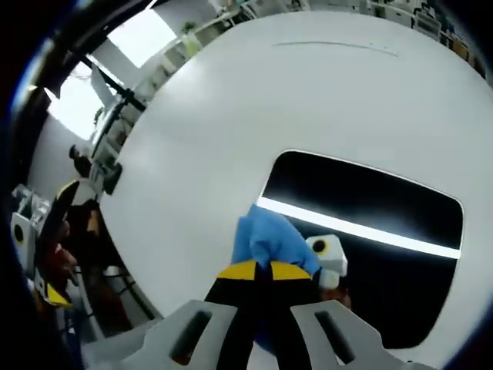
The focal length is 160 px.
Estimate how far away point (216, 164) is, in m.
0.198
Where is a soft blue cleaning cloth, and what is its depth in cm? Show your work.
Location: (266, 238)
Edge pixels: (236, 232), (306, 243)
Size in pixels = √((306 − 236)² + (243 − 232)²) = 71 px
Real size ≈ 5.5 cm
Distance from the camera = focal length × real size / size in pixels = 160 × 5.5 / 71 = 12.4 cm
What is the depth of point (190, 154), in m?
0.227
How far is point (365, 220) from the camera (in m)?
0.112
